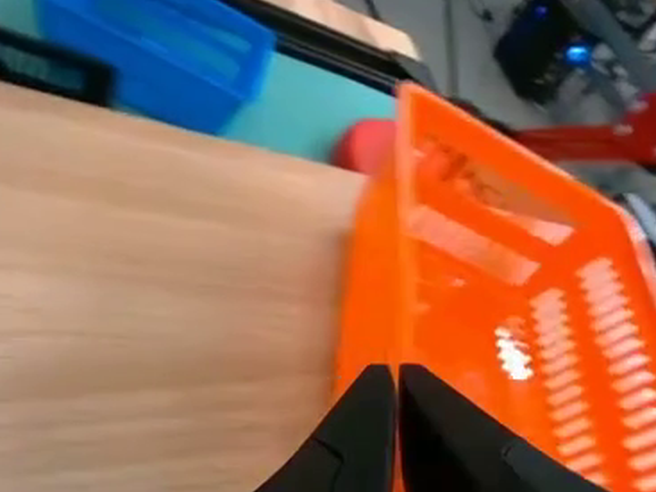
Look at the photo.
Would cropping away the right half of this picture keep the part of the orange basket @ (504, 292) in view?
no

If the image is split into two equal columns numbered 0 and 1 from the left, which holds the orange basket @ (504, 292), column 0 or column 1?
column 1

